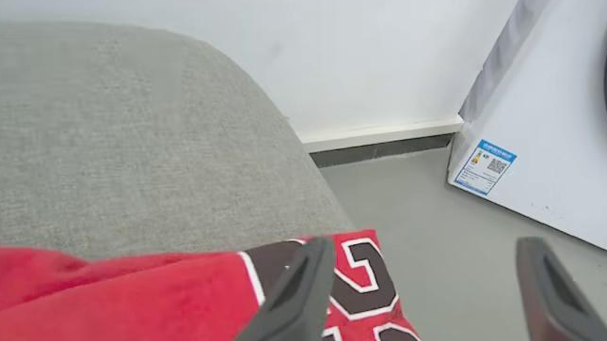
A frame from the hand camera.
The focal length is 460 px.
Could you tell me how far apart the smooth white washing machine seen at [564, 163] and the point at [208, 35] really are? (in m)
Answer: 0.543 metres
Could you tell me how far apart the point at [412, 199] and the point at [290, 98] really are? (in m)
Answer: 0.270 metres
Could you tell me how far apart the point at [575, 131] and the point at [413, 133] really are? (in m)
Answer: 0.271 metres
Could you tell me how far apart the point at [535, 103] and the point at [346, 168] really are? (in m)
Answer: 0.321 metres
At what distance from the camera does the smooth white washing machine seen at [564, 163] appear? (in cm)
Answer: 68.1 centimetres
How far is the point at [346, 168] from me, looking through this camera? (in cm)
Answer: 79.2 centimetres
